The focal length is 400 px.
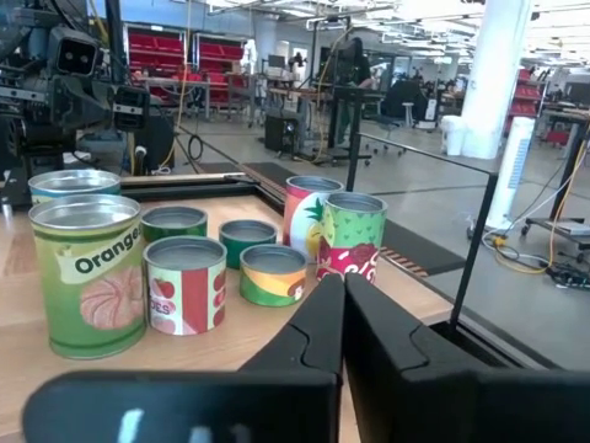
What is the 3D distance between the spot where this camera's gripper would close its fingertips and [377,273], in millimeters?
331

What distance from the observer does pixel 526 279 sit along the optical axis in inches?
88.24

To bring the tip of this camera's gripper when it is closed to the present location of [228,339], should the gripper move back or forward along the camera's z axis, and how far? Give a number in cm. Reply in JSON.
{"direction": "forward", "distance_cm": 19.9}

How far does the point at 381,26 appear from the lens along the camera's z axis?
4.438 meters

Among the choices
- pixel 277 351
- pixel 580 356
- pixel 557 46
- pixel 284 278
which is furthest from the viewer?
pixel 557 46

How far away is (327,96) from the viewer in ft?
13.405

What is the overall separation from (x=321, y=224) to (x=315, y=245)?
0.94 inches

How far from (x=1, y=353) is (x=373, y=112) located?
445.6cm

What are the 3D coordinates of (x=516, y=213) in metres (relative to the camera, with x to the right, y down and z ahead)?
(1.762, -0.063, 3.108)

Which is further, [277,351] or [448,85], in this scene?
[448,85]

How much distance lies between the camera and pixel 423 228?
290.2cm

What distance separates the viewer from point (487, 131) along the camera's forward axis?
12.756 ft

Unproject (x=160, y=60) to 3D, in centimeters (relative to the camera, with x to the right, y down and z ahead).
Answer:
(-140.0, -167.0, 417.8)

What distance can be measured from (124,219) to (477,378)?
26.8 centimetres

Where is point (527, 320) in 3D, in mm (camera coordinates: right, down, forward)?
(1113, 473, 1861)

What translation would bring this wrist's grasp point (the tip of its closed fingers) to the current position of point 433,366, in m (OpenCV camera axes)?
(0.007, 0.002, -0.052)

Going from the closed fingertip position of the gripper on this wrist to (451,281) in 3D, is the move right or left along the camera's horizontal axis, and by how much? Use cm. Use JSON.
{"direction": "right", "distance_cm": 83.0}

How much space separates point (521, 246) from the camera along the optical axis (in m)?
2.684

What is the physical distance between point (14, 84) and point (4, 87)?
13 millimetres

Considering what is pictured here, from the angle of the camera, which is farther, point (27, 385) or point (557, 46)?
point (557, 46)

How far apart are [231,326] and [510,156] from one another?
10.417 ft

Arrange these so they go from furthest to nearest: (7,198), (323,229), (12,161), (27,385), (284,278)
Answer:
(12,161) → (7,198) → (323,229) → (284,278) → (27,385)

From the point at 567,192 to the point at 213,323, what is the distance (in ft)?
10.462

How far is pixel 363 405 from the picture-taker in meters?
0.080

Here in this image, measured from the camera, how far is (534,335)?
175.8cm

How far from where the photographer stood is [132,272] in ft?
0.925

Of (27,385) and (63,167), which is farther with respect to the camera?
(63,167)
